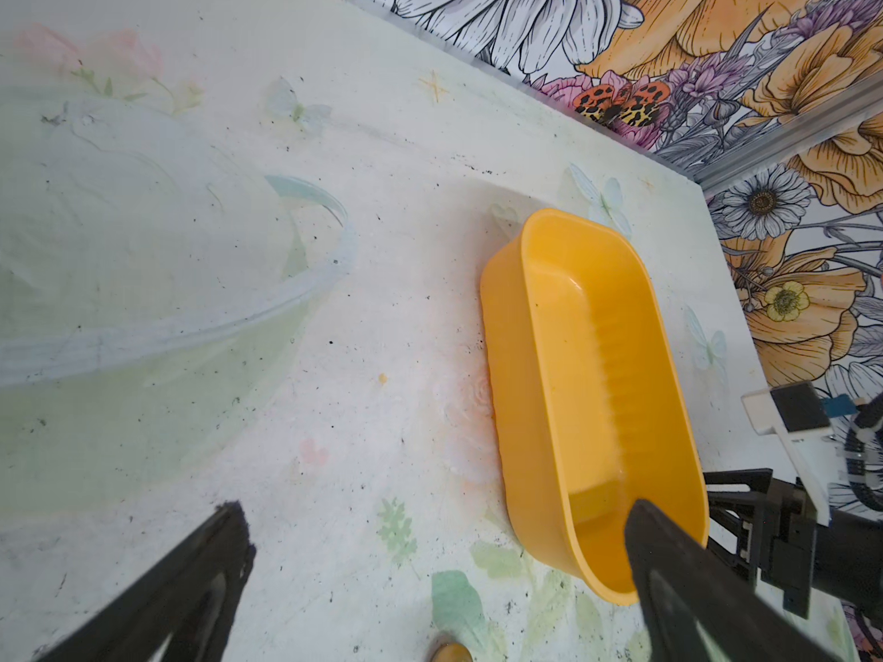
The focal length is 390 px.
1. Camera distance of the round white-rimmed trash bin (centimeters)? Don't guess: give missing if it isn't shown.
missing
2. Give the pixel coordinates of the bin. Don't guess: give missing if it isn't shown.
(588,363)
